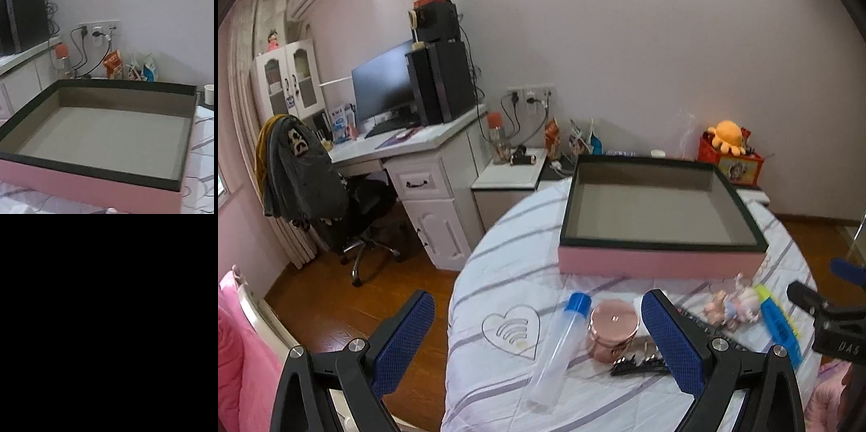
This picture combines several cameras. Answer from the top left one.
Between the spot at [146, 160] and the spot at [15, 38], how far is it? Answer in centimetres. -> 101.9 cm
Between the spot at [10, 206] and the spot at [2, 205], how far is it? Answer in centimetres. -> 1.4 cm
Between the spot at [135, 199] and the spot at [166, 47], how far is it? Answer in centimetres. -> 106.6 cm
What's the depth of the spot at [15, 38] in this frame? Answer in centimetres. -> 106.6 cm
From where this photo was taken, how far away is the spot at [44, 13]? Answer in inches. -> 47.8 in
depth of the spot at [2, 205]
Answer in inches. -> 10.4 in
